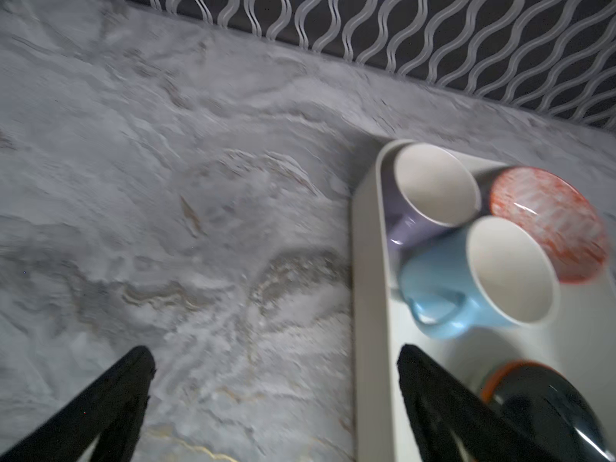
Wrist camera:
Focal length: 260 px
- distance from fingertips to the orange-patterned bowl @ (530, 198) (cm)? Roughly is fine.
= 36
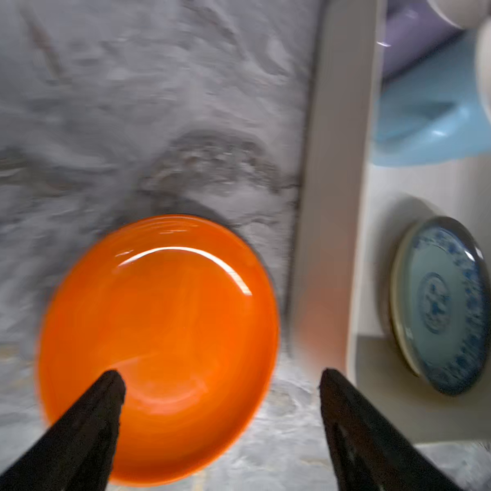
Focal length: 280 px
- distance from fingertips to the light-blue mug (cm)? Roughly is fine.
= 22
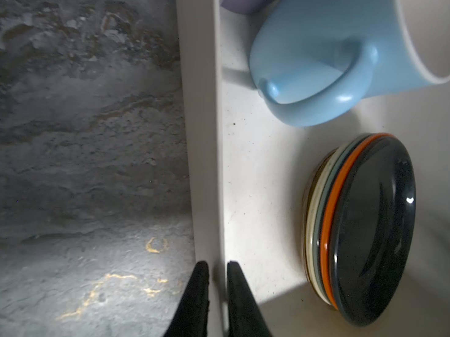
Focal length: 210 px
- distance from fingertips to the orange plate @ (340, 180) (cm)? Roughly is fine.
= 11
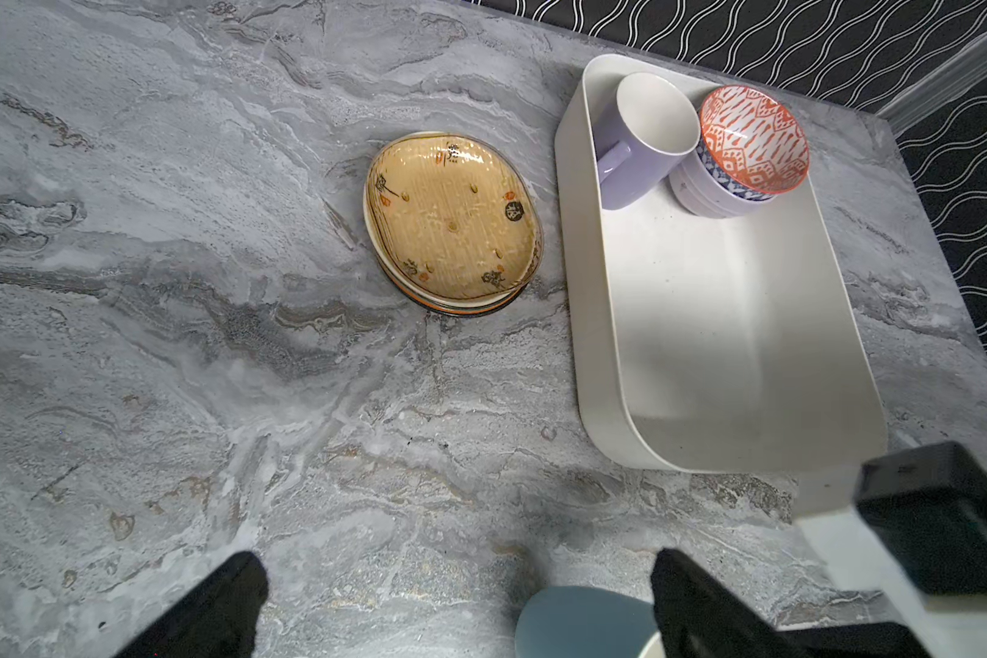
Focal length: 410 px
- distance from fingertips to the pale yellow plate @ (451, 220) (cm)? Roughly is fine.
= 30
